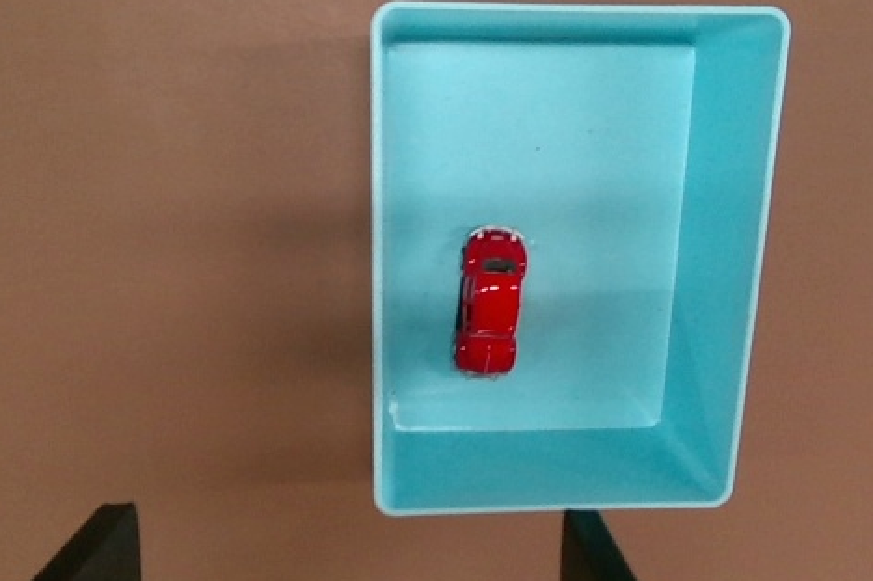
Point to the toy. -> (486, 298)
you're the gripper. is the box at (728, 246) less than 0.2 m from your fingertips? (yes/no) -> No.
